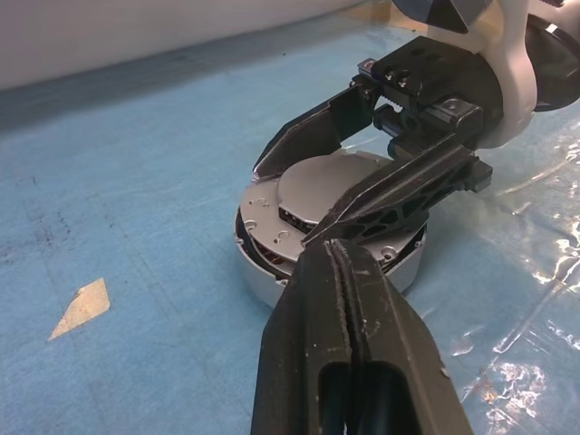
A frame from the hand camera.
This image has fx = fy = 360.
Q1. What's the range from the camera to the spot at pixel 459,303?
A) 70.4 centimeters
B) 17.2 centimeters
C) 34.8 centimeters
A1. B

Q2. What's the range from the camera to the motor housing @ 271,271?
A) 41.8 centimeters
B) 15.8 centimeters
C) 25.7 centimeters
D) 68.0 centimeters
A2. B

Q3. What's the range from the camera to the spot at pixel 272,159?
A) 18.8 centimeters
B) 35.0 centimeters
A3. A

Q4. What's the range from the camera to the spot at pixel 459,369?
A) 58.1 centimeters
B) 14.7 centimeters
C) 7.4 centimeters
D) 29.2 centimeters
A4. B

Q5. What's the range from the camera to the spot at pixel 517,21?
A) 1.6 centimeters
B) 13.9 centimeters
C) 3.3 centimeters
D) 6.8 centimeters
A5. B

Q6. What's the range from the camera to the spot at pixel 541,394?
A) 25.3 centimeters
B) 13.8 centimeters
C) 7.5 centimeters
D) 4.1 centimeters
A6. B

